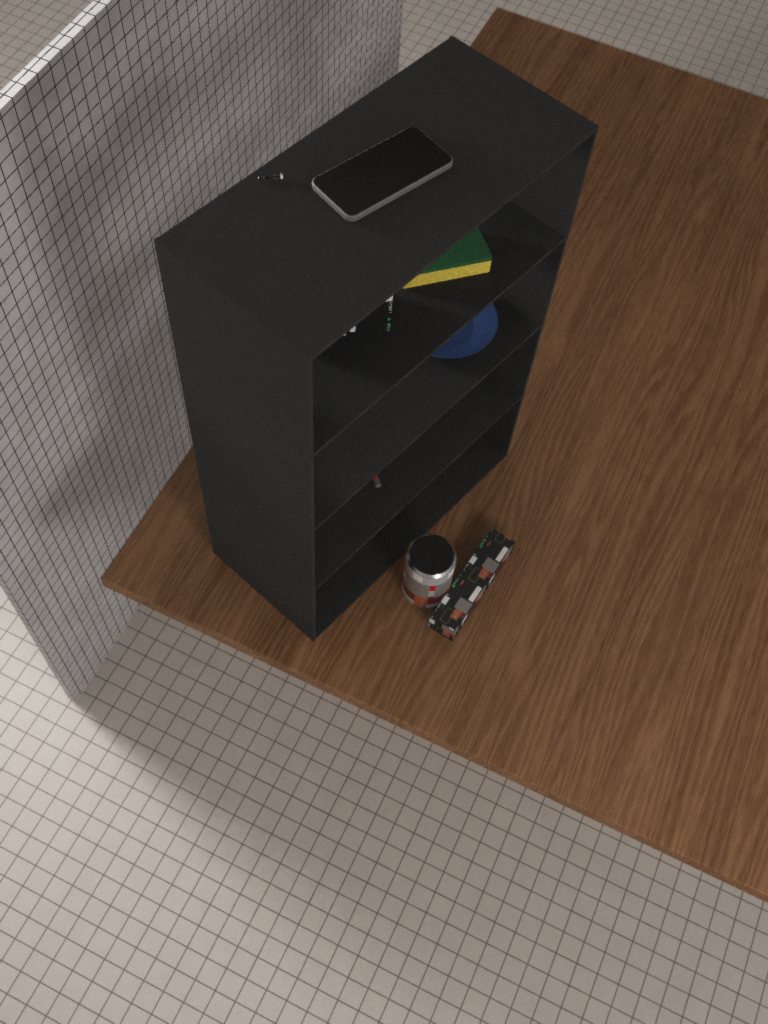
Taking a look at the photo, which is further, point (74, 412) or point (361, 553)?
point (74, 412)

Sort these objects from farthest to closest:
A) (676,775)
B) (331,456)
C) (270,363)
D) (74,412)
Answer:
1. (74,412)
2. (676,775)
3. (331,456)
4. (270,363)

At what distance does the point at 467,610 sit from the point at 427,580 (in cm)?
9.1

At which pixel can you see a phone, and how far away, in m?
(381,173), 1.120 m

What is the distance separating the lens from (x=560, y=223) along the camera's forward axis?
4.338ft

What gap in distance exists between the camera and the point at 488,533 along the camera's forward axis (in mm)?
1655

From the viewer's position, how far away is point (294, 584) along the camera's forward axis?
1474 millimetres

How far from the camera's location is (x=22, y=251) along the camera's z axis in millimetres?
1497

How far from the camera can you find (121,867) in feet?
7.22

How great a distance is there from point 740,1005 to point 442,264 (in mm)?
1688

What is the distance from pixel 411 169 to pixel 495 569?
689 millimetres

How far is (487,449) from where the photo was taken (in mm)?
1775

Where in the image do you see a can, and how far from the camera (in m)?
[428, 570], 1.537 m

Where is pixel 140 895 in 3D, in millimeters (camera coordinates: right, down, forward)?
(-502, 791, 2176)

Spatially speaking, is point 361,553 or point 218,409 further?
point 361,553

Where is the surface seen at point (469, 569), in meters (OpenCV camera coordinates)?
(0.131, 0.088, 1.621)

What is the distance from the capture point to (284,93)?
6.854ft

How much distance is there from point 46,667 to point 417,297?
1.53m

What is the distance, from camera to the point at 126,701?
2381mm
